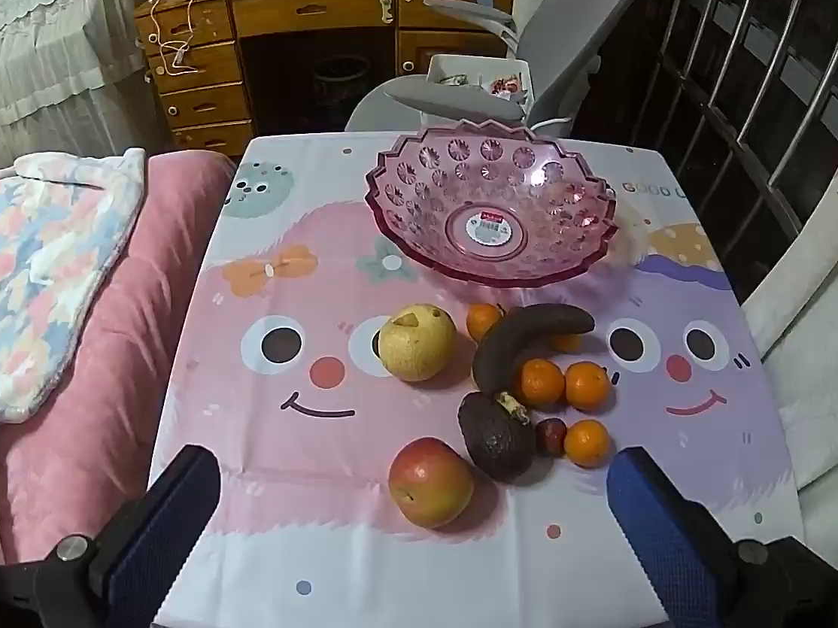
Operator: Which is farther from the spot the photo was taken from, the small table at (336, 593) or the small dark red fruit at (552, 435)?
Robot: The small dark red fruit is more distant.
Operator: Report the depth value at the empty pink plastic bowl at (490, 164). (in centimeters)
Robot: Maybe 56.4 cm.
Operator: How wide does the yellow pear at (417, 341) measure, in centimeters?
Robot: I'd say 7.1 cm.
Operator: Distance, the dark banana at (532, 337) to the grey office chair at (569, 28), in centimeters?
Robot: I get 64.7 cm.
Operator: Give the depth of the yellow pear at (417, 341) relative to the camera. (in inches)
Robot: It's 15.2 in away.
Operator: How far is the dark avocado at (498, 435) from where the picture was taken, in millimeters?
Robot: It's roughly 346 mm from the lens.
